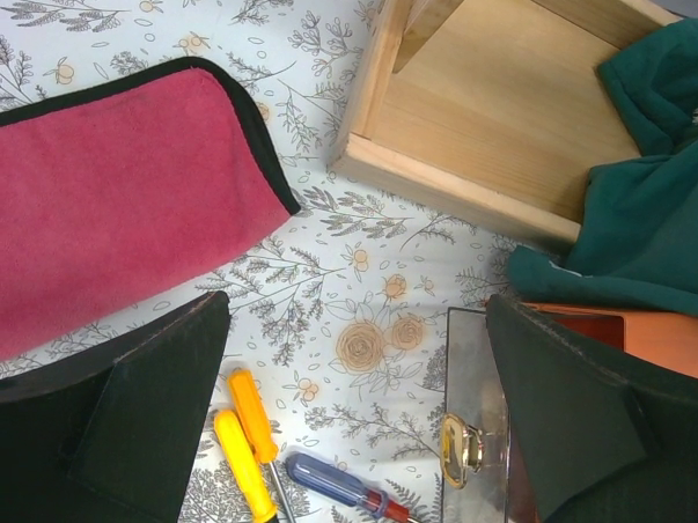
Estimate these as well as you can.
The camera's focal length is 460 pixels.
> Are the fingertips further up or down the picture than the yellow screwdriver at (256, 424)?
The fingertips are further up in the picture.
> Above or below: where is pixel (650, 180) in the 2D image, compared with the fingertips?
Pixel (650, 180) appears above the fingertips in the 2D image.
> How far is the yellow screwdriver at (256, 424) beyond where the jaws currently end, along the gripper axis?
The yellow screwdriver at (256, 424): 2.6 centimeters.
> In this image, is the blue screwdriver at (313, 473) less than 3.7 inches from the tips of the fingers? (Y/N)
N
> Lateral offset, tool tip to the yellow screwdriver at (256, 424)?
Probably 7.2 centimeters to the left.
